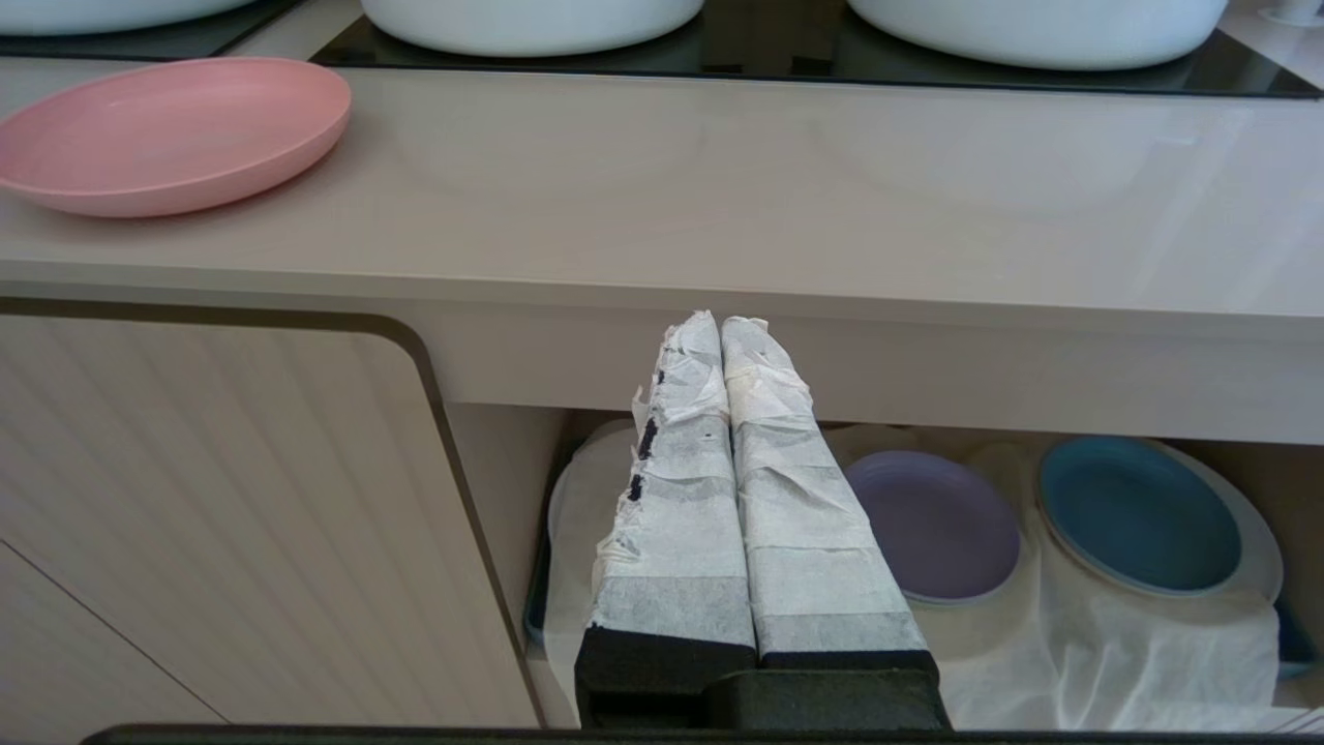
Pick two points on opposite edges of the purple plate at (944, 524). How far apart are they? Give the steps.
Actual size ≈ 17.3 cm
Endpoints: (909, 450), (978, 595)
Size in the image = √((978 - 909)² + (595 - 450)²) = 161 px
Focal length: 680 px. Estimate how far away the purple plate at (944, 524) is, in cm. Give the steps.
Distance = focal length · actual size / size in the image = 680 · 17.3 / 161 = 73.1 cm
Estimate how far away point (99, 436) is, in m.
0.436
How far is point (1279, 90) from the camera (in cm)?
51.7
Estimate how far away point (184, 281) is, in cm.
34.5
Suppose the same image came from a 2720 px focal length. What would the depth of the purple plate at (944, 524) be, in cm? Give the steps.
Distance = focal length · actual size / size in the image = 2720 · 17.3 / 161 = 292.3 cm
